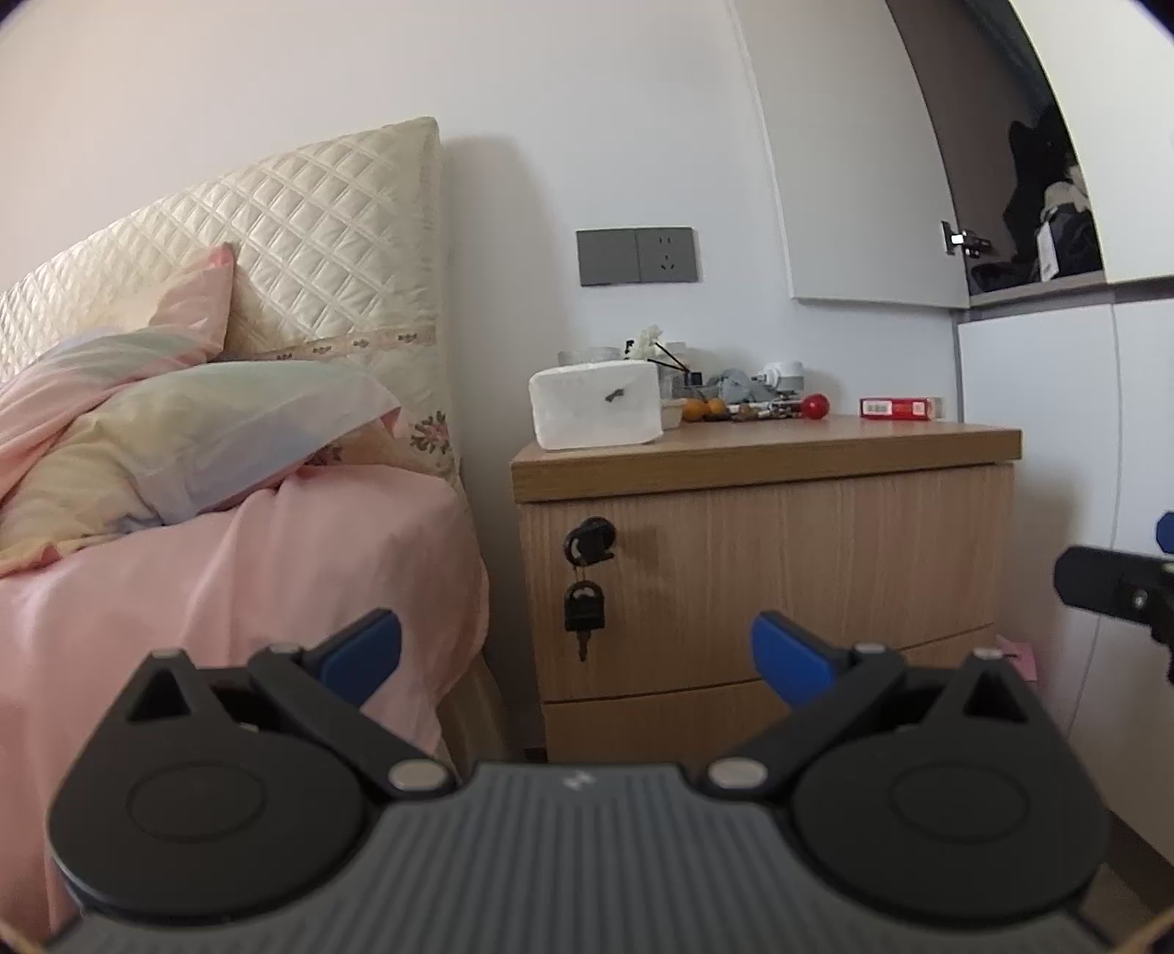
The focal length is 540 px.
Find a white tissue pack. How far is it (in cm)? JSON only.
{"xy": [609, 402], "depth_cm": 39.4}
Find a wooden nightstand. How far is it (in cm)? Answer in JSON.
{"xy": [858, 528], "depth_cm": 35.6}
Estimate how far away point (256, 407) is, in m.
0.39
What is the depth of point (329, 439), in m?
0.45
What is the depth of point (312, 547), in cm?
32.2
